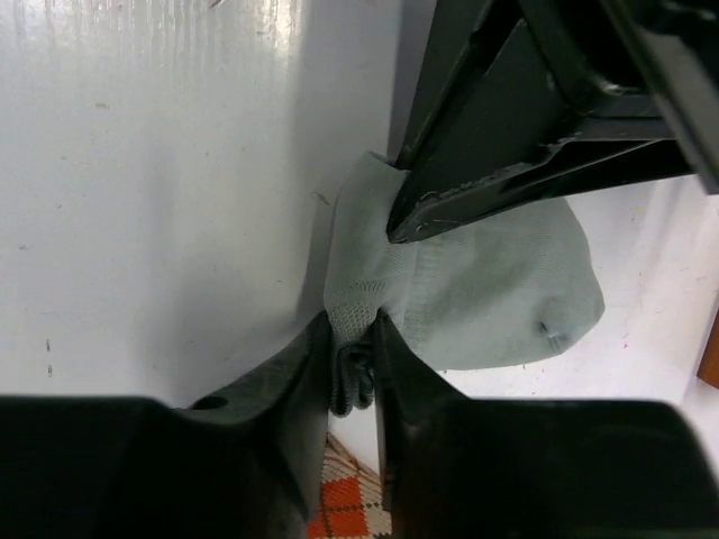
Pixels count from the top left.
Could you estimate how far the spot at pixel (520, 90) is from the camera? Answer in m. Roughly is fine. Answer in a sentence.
The spot at pixel (520, 90) lies at roughly 0.07 m from the camera.
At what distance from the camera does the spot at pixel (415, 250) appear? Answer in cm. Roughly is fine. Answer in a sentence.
The distance between the lens and the spot at pixel (415, 250) is 15 cm.
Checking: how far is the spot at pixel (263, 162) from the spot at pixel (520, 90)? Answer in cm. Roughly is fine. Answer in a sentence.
The actual distance between the spot at pixel (263, 162) and the spot at pixel (520, 90) is close to 8 cm.
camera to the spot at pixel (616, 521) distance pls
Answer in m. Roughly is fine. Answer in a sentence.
From the viewpoint of this photo, the spot at pixel (616, 521) is 0.03 m away.
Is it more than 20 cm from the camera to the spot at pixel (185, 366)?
nope
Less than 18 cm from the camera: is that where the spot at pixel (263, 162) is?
yep
